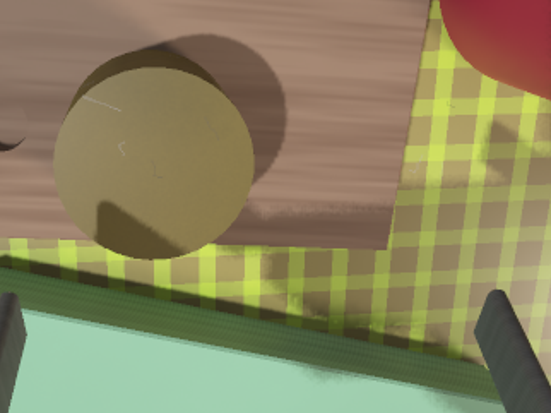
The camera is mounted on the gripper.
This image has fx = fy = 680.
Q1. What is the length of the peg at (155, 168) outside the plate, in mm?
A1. 30

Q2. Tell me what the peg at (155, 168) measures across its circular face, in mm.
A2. 42

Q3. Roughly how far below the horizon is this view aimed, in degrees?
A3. 67

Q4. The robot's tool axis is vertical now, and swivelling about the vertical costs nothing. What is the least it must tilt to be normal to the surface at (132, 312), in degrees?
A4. 90

